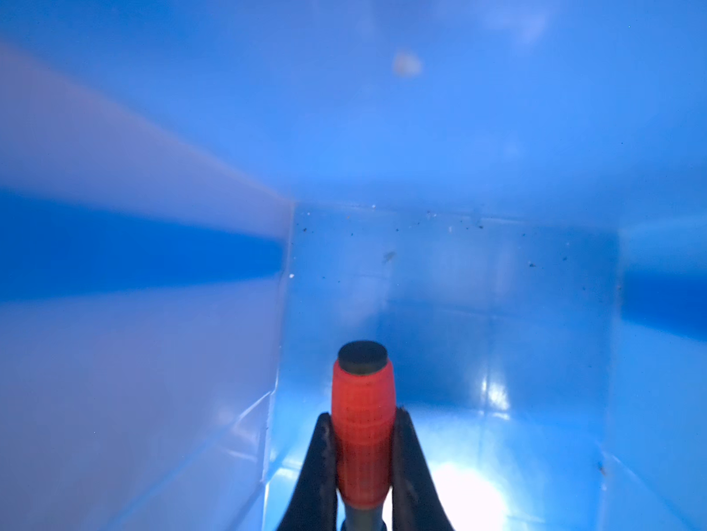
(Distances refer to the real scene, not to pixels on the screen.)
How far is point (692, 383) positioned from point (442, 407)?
0.232ft

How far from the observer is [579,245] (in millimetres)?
101

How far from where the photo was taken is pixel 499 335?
10.9 cm

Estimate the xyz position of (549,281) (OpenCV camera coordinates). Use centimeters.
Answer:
(7.1, 0.5, 10.4)

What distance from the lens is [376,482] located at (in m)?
0.066

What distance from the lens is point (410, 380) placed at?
4.56 inches

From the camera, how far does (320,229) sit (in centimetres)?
12.1

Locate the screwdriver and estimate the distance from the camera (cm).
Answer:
(363, 414), 7.6 cm

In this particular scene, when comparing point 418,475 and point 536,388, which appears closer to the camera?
point 418,475

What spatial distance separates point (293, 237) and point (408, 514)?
0.093 meters

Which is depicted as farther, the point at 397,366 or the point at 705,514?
the point at 397,366

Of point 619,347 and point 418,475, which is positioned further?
point 619,347

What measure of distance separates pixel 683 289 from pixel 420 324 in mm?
76

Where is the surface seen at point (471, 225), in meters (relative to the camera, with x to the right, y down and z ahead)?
(0.045, -0.014, 0.109)

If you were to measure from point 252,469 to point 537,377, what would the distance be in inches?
4.39

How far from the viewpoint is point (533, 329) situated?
106 millimetres

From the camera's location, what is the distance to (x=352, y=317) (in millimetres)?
120

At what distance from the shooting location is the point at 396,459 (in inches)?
2.80
